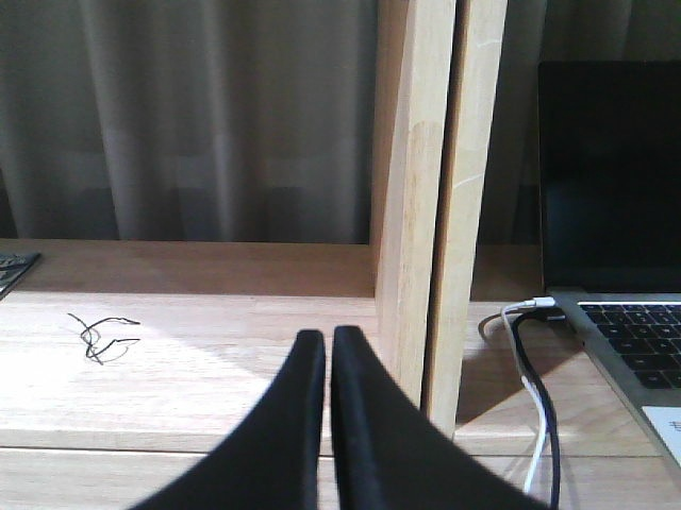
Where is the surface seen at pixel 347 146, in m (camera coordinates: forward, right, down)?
(0.618, 0.024, -0.103)

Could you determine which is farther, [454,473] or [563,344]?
[563,344]

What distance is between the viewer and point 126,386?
36.8 cm

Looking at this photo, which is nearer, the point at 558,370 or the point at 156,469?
the point at 156,469

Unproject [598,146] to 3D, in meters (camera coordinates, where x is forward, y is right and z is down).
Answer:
(0.495, 0.253, -0.082)

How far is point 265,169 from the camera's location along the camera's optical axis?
0.631 metres

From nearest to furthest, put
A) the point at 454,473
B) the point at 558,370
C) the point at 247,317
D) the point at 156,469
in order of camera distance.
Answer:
the point at 454,473 < the point at 156,469 < the point at 558,370 < the point at 247,317

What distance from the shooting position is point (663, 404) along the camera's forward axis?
34.3 cm

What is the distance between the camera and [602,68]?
1.646 feet

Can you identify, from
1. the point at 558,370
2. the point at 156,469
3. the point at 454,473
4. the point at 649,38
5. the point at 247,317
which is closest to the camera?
the point at 454,473

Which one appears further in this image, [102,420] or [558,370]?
[558,370]

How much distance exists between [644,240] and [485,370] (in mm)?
219

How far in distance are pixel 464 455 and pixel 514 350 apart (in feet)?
1.166

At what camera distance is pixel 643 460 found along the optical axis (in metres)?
0.325

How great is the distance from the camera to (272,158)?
2.056 feet

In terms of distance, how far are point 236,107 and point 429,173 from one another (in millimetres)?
392

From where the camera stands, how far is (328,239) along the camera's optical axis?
64.9 cm

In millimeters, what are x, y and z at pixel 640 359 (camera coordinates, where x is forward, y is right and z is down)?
(386, 228, 92)

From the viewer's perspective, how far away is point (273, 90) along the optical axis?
59.9cm

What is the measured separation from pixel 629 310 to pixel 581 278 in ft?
0.162

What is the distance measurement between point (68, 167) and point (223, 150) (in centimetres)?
19.0

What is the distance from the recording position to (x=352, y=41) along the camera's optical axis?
579mm

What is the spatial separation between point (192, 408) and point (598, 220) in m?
0.390
